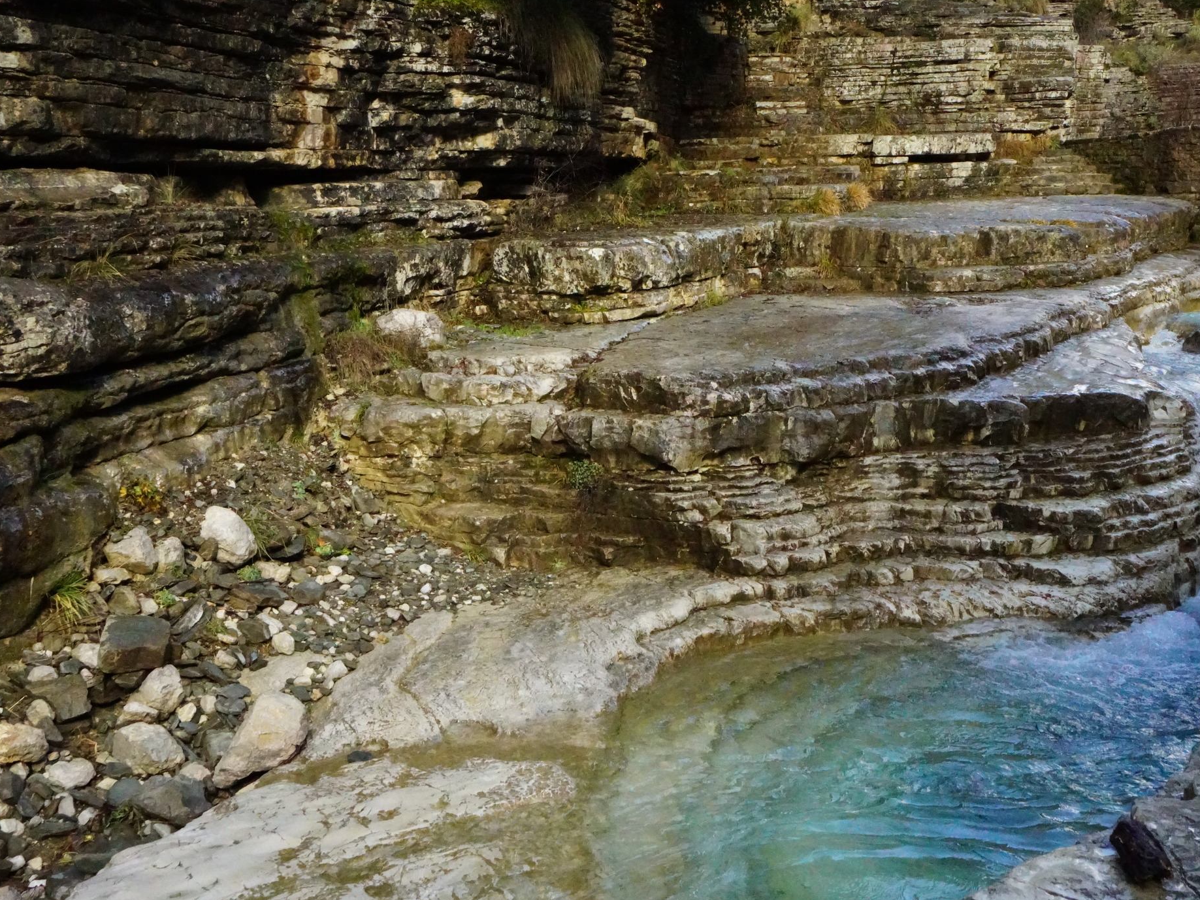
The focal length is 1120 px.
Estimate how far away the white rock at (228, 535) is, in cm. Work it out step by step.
Edge pixels: (208, 507), (246, 561)
Real size ≈ 34.3 cm
Size in the image = √((246 − 208)² + (561 − 507)²) = 66 px
Depth = focal length × real size ÷ size in the image = 1120 × 34.3 ÷ 66 = 582.1 cm
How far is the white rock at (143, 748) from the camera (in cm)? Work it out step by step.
Edge pixels: (111, 748), (183, 748)
Real size ≈ 30.1 cm
Size in the image = 183 − 111 = 72 px
Depth = focal length × real size ÷ size in the image = 1120 × 30.1 ÷ 72 = 468.2 cm
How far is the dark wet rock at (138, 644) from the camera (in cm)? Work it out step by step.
Edge pixels: (99, 642), (168, 642)
Real size ≈ 31.1 cm
Size in the image = 168 − 99 = 69 px
Depth = focal length × real size ÷ size in the image = 1120 × 31.1 ÷ 69 = 504.8 cm
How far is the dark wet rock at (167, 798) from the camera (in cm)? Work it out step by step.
Edge pixels: (134, 803), (210, 803)
Real size ≈ 30.8 cm
Size in the image = 210 − 134 = 76 px
Depth = focal length × real size ÷ size in the image = 1120 × 30.8 ÷ 76 = 453.9 cm
